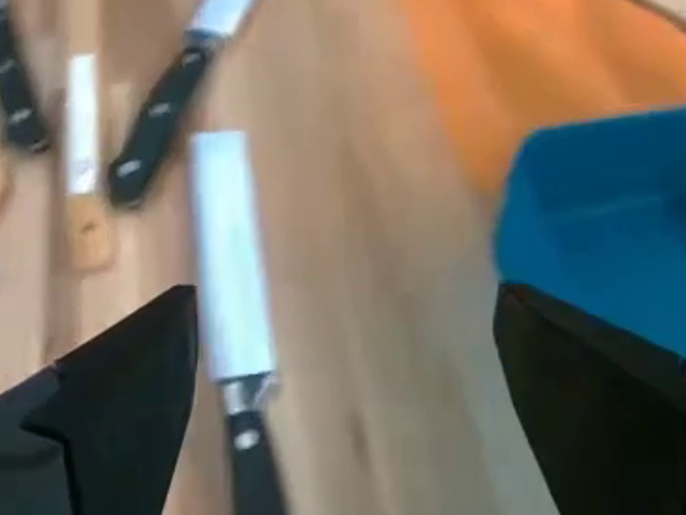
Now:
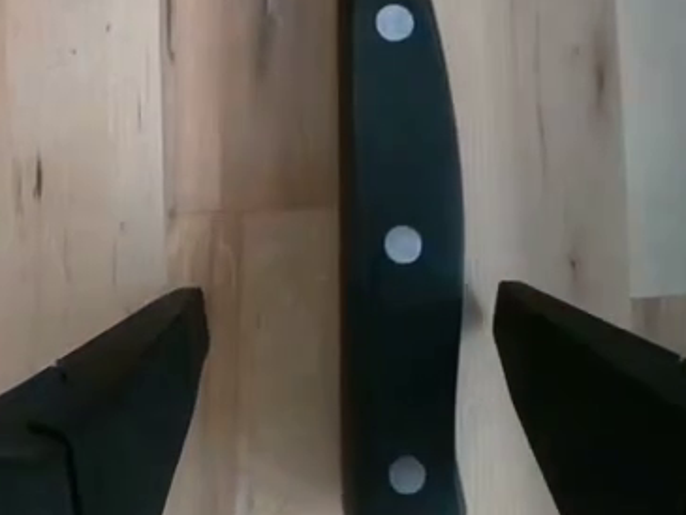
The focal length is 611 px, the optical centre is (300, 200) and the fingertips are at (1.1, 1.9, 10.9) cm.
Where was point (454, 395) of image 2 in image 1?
out of view
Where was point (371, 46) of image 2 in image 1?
[239, 451]
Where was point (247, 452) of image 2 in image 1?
out of view
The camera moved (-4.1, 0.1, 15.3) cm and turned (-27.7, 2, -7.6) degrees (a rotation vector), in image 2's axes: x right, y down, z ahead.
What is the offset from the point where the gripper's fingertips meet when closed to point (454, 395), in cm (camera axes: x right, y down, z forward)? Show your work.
Match in image 1: out of view, so can't triangulate
Depth ≈ 9.2 cm
Right of the camera = (x − centre x) × depth ÷ focal length = (454 − 300) × 9.2 ÷ 611 = 2.3 cm
Down from the camera = (y − centre y) × depth ÷ focal length = (395 − 200) × 9.2 ÷ 611 = 2.9 cm
From the fingertips = (right, down, depth) − fingertips = (2.3, 2.9, 9.2) − (1.1, 1.9, 10.9) = (1.2, 1.0, -1.7) cm
Between the fingers? yes
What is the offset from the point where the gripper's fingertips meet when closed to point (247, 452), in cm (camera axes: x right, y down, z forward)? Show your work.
Match in image 1: out of view, so can't triangulate
Depth ≈ 10.5 cm
Right of the camera = (x − centre x) × depth ÷ focal length = (247 − 300) × 10.5 ÷ 611 = -0.9 cm
Down from the camera = (y − centre y) × depth ÷ focal length = (452 − 200) × 10.5 ÷ 611 = 4.3 cm
From the fingertips = (right, down, depth) − fingertips = (-0.9, 4.3, 10.5) − (1.1, 1.9, 10.9) = (-2.0, 2.4, -0.4) cm
Between the fingers? no
